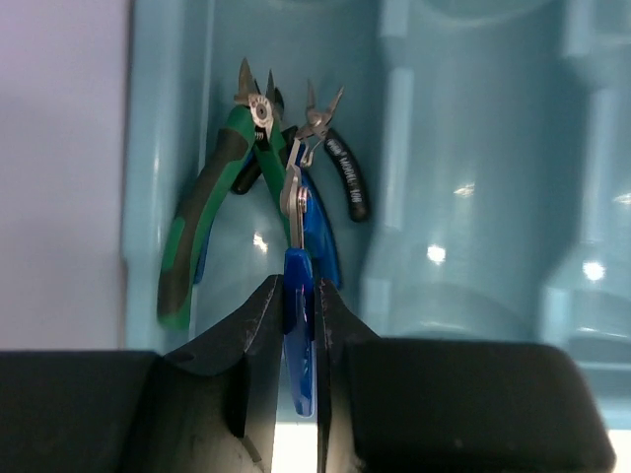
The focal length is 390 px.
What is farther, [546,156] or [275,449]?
[275,449]

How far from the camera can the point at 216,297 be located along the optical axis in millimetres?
264

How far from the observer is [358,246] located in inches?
10.04

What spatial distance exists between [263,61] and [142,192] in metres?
0.135

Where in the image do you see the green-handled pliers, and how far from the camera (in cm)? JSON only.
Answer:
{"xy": [212, 208], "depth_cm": 19.8}

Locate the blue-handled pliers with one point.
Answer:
(307, 225)

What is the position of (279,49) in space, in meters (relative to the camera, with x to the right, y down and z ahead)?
(-0.022, -0.134, 0.266)

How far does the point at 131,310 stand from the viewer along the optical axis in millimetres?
190

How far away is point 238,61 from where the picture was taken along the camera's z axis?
0.251 metres

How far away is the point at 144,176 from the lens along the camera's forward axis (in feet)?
0.609

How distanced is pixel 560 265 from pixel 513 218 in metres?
0.051

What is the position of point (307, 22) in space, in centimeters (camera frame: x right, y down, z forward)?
(-0.3, -15.5, 27.0)

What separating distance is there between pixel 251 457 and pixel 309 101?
22.9 centimetres

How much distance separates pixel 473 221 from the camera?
0.284m

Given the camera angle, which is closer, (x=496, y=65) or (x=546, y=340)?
(x=546, y=340)

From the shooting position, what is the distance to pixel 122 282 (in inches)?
7.45

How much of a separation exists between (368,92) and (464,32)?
8.5 cm

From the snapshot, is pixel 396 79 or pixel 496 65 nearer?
pixel 396 79

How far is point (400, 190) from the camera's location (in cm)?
21.3
